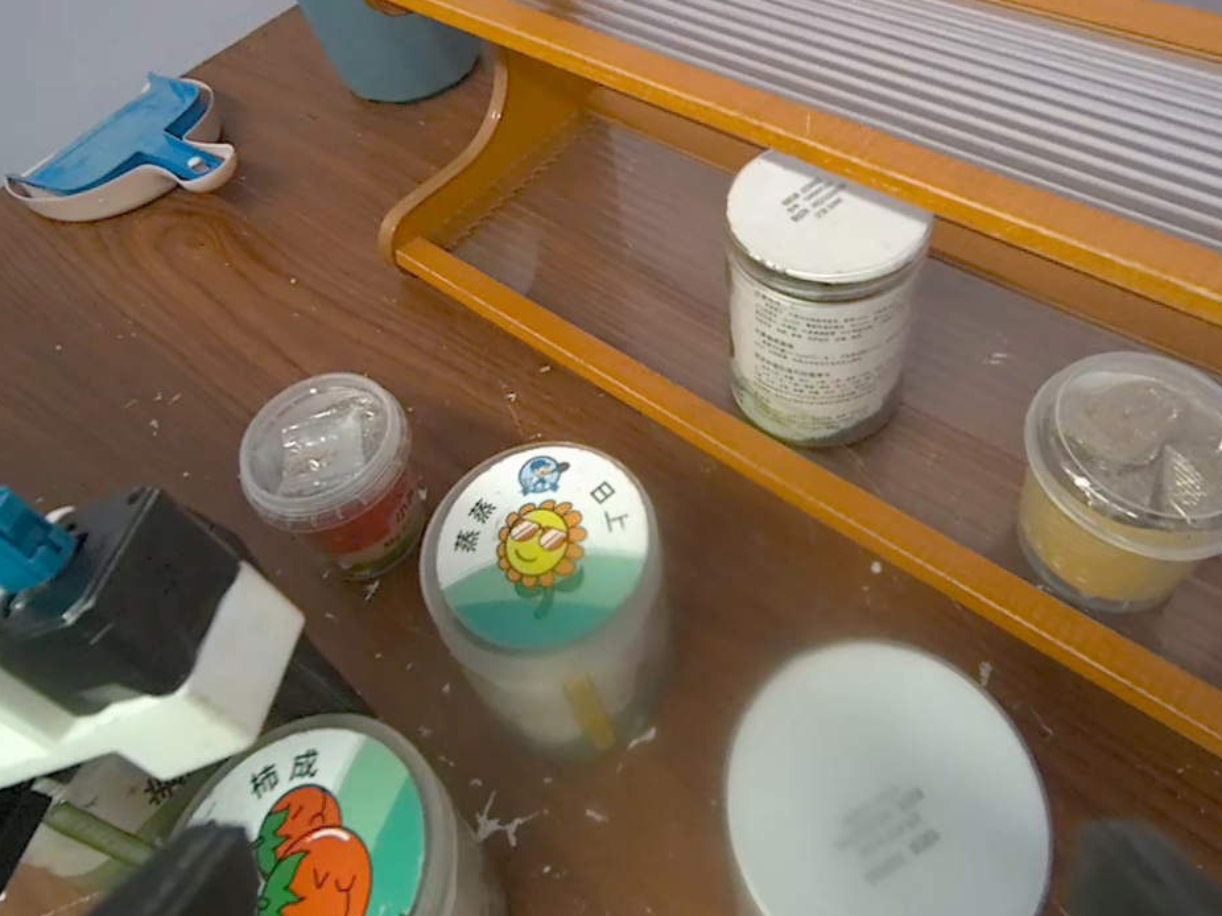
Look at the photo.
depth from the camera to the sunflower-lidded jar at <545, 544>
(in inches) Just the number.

12.5

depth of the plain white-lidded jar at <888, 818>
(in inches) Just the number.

9.3

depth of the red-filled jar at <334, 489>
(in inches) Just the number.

14.5

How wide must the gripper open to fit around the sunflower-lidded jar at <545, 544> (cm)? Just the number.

8.1

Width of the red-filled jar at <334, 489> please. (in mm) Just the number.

65

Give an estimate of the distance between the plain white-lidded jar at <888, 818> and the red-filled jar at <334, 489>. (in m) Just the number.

0.240

